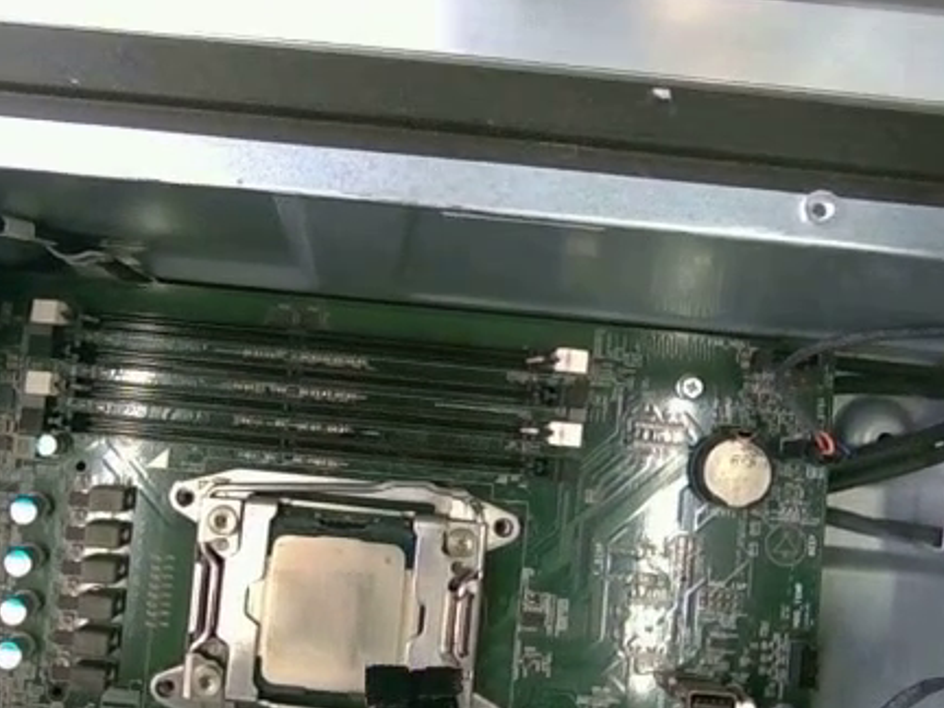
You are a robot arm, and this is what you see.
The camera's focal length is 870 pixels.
Find a round coin battery and give the pixel.
Answer: (735, 468)
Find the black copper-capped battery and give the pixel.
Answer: Black copper-capped battery not found.
